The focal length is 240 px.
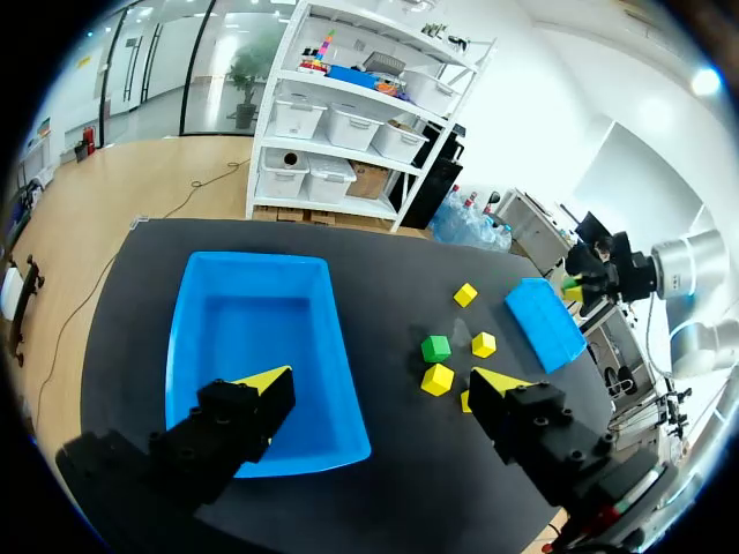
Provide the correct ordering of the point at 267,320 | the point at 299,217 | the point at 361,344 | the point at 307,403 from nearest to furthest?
the point at 307,403 → the point at 267,320 → the point at 361,344 → the point at 299,217

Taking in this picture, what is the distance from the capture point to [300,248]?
1.282 feet

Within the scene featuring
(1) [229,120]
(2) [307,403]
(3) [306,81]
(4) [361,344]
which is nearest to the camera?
(2) [307,403]

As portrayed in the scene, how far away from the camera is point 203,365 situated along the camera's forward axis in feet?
0.68

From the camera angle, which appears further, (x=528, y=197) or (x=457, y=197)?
(x=528, y=197)

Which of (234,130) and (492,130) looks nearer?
(492,130)

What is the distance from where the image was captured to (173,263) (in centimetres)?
26.6

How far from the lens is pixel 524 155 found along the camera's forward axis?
2036mm

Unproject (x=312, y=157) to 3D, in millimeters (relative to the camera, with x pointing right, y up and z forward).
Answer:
(-459, 838, 1437)

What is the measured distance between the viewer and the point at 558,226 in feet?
6.37

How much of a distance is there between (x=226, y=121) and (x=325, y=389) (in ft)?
10.23

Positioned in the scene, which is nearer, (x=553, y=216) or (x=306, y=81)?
(x=306, y=81)

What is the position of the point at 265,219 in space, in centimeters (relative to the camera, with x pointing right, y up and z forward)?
(-75.9, 41.0, 143.4)

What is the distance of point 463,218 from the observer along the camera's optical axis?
5.964 feet

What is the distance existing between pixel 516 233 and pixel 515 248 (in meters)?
0.29

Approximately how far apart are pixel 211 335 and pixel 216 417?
0.749 ft

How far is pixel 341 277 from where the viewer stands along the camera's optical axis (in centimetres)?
38.6

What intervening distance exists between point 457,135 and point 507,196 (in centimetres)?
120.8

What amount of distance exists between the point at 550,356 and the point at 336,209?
150.9 centimetres

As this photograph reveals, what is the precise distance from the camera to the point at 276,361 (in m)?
0.25

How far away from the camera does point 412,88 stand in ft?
3.78

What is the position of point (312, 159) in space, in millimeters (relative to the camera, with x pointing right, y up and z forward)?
(-448, 804, 1410)

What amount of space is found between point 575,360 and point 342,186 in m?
1.53
